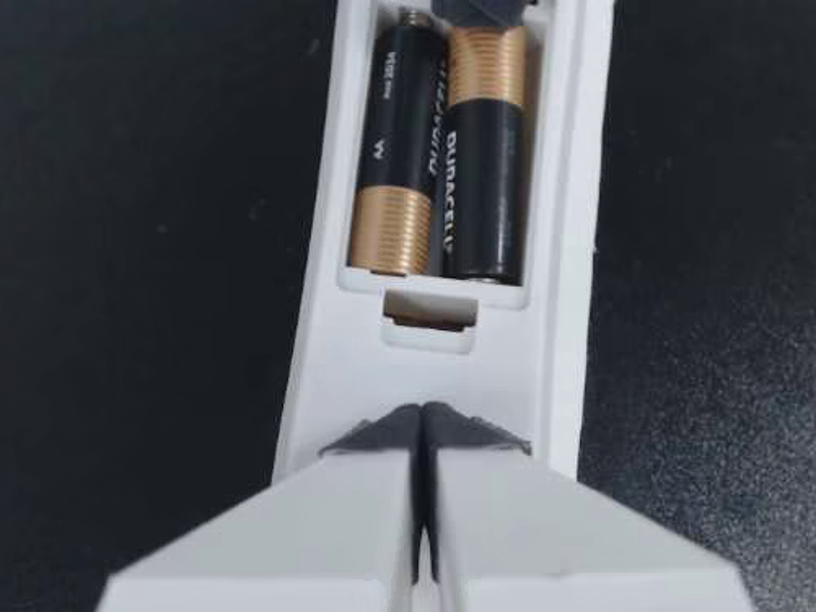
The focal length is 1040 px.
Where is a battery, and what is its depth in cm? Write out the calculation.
Position in the image: (409, 69)
Edge pixels: (363, 138), (441, 146)
Apparent size = √((441 − 363)² + (146 − 138)²) = 78 px
Physical size ≈ 1.5 cm
Depth = focal length × physical size / apparent size = 1040 × 1.5 / 78 = 20.0 cm
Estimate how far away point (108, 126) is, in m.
0.224
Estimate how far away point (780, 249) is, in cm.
22.3
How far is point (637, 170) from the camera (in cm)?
22.6
